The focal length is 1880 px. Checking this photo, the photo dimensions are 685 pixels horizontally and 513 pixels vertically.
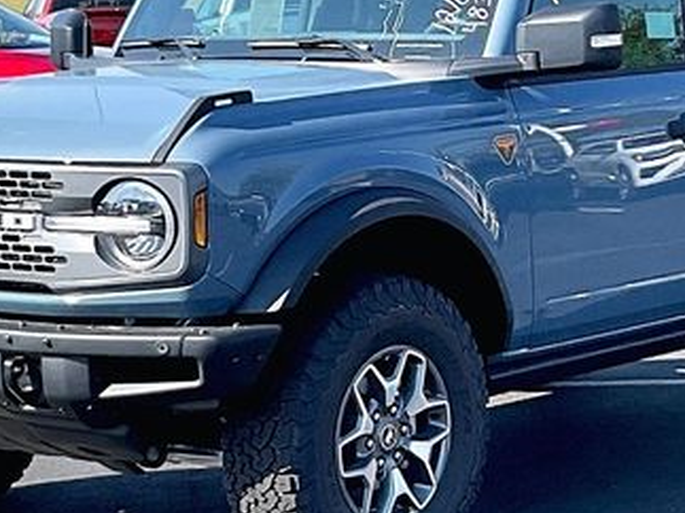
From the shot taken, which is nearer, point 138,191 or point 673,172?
point 138,191

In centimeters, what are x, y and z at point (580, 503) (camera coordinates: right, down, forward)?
(78, 81, 617)

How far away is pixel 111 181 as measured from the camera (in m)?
4.69

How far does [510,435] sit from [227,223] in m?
2.79

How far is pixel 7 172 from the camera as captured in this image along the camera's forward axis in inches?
190

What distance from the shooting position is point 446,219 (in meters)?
5.22

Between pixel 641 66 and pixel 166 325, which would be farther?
pixel 641 66

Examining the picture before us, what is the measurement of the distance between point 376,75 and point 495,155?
0.43 m

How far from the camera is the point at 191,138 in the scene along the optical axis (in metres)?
4.74

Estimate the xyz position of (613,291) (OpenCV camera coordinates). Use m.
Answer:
(0.85, 0.11, 5.88)

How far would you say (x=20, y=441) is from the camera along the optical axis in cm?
500

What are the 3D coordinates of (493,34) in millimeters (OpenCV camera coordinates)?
(453, -667, 5658)

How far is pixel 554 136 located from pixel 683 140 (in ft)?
2.03

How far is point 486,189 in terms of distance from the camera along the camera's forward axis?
5411 mm

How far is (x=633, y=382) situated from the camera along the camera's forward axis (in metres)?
8.13

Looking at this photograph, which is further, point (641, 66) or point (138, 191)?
point (641, 66)

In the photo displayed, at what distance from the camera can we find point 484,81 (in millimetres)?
5529

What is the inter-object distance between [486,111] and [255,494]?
1348mm

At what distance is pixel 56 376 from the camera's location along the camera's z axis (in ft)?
15.4

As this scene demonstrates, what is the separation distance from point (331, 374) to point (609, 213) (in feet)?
4.22

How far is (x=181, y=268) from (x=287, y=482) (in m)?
0.65
